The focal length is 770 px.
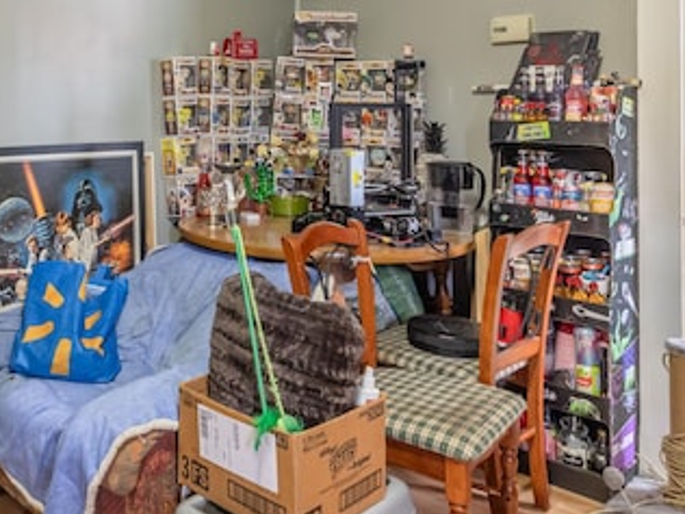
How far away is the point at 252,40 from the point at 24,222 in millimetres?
1324

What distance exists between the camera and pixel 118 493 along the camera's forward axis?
1789 millimetres

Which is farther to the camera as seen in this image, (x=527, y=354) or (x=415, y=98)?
(x=415, y=98)

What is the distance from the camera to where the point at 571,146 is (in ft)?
8.63

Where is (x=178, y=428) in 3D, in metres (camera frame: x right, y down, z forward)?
(-0.37, 0.38, 1.71)

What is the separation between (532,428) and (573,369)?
13.8 inches

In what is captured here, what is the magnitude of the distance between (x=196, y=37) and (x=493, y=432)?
205cm

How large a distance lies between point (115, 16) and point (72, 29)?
0.66ft

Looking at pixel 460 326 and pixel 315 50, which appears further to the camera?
pixel 315 50

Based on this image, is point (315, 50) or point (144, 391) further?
point (315, 50)

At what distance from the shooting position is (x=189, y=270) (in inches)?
103

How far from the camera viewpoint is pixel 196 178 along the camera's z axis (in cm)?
312

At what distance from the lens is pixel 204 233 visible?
8.88 feet

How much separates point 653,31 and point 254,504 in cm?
202

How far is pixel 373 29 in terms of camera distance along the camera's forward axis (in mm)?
3367

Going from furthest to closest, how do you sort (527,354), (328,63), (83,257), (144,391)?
(328,63), (83,257), (527,354), (144,391)

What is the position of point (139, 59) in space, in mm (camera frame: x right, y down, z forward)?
(-796, -776, 2931)

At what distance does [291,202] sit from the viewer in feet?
10.0

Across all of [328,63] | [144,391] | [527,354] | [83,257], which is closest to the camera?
[144,391]

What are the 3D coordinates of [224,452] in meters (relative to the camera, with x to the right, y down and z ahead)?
(-0.24, 0.39, 1.54)

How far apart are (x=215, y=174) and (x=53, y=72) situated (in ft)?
2.58

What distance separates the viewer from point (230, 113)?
3208mm

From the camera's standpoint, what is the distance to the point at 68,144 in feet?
8.89
